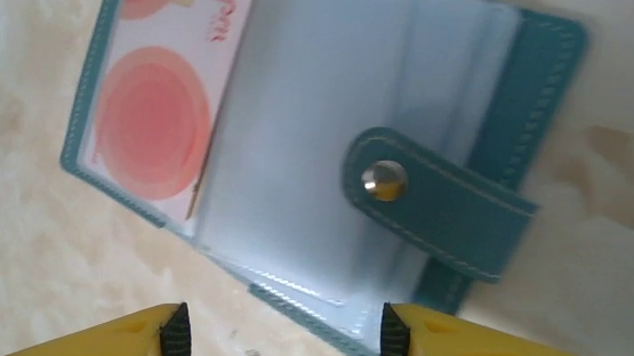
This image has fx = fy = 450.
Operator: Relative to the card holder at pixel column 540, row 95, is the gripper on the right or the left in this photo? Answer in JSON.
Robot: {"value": "left"}
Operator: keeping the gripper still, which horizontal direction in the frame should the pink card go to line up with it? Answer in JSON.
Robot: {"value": "right"}
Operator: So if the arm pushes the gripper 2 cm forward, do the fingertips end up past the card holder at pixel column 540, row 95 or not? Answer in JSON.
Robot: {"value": false}
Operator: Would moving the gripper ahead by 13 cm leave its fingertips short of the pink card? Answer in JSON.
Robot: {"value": false}
